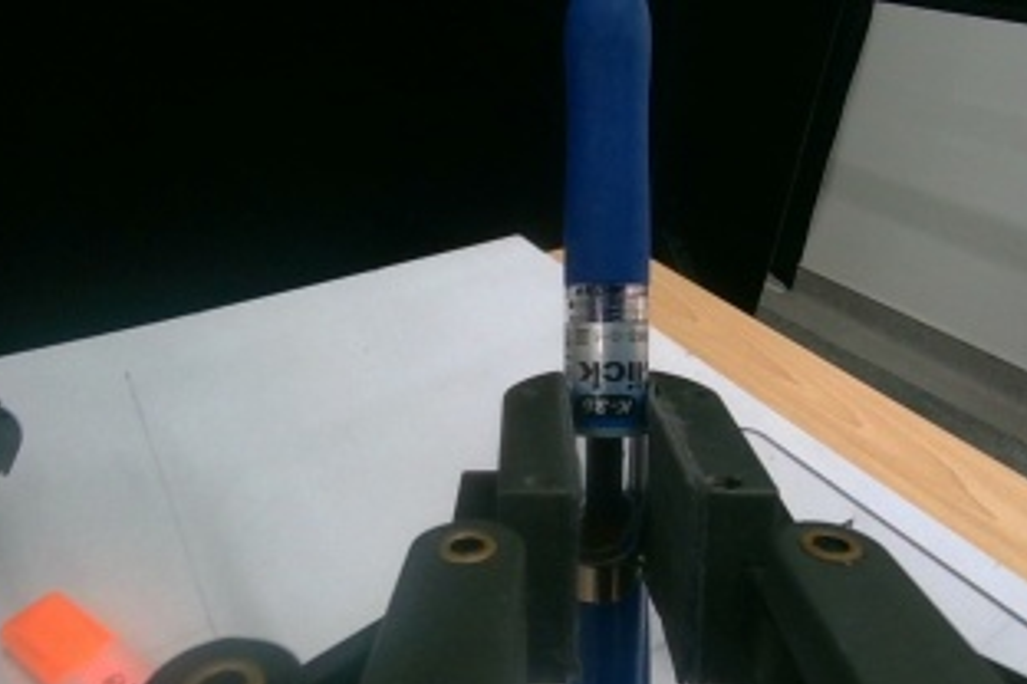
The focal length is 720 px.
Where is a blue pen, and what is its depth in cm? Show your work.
Position in the image: (617, 590)
Edges: (571, 394), (647, 394)
Size in the image = 647 - 571 = 76 px
Real size ≈ 1.0 cm
Distance from the camera = focal length * real size / size in the image = 720 * 1.0 / 76 = 9.5 cm
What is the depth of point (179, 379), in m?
0.404
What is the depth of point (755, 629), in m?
0.073
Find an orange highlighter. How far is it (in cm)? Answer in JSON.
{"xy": [70, 652], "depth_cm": 24.9}
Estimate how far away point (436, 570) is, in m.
0.066
